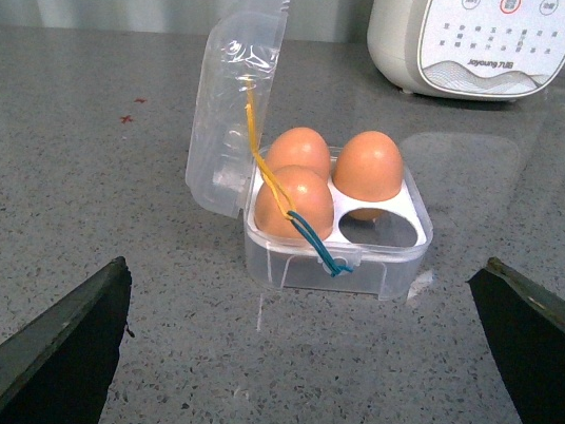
The left-right offset of the box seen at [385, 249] with respect to the end effector is 2.0 inches right.
Counting only the direction the gripper points, the box is ahead of the jaw tips by 3.3 inches.
